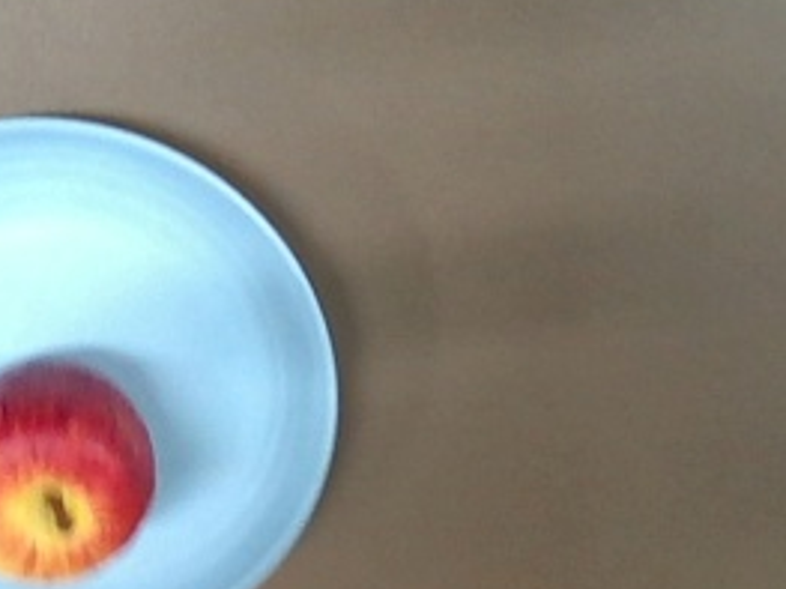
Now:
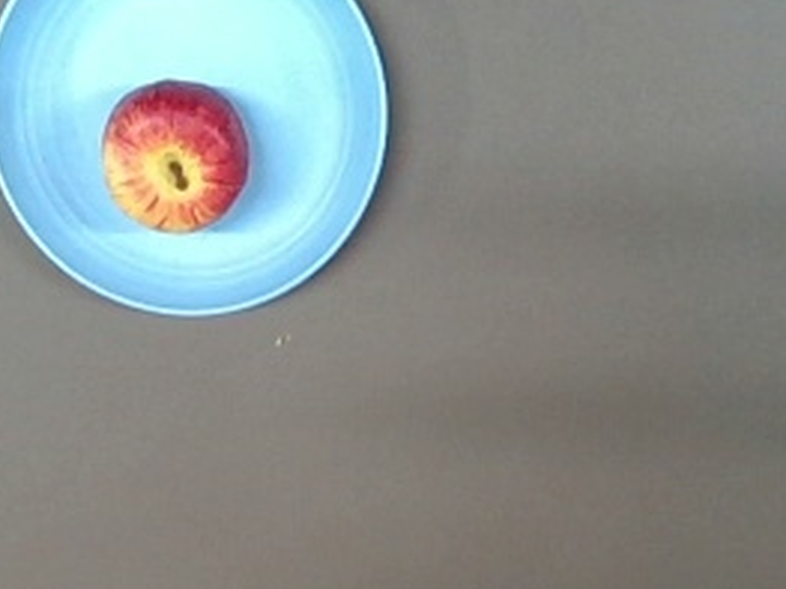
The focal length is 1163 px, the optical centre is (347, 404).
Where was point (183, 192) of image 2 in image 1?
[70, 534]
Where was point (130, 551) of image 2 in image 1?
out of view
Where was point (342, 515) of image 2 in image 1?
out of view
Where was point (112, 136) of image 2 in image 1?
out of view
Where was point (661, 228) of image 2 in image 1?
[709, 415]
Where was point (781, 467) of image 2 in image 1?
out of view
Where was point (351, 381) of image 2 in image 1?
out of view
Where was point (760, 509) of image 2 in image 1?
out of view
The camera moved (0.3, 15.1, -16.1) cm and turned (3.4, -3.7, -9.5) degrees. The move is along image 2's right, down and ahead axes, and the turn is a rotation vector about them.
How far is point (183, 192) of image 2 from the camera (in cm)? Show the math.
In image 1: (70, 534)
Lens distortion: small
Corrected for the turn = (70, 534) rotated by (-3.4, 3.7, 9.5) degrees = (123, 561)
Shift in y = 561 - 192 = 369 px
Pixels from centre = 561 - 404 = 157 px
Depth = (focal length * move down - pixels from centre * move ahead) / shift = (1163 * 15.1 - 157 * (-16.1)) / 369 = (17561.3 - (-2527.7)) / 369 = 20089 / 369 = 54.4 cm
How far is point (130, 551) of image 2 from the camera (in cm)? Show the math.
In image 1: out of view, so can't triangulate
Depth ≈ 66.8 cm
